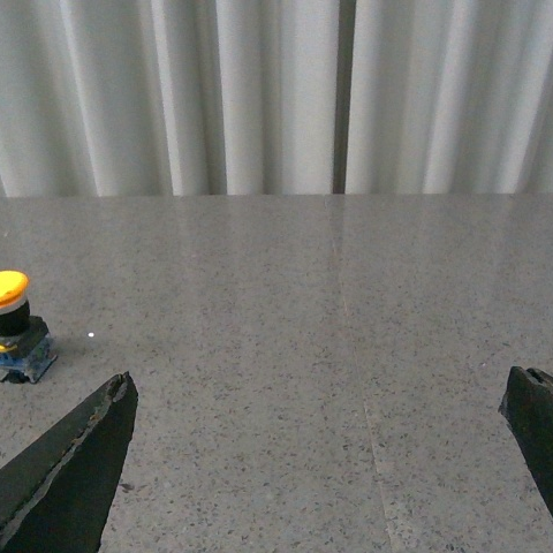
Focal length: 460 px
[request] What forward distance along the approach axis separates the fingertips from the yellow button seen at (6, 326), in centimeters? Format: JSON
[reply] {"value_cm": 17.6}
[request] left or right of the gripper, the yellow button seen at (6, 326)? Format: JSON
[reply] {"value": "left"}
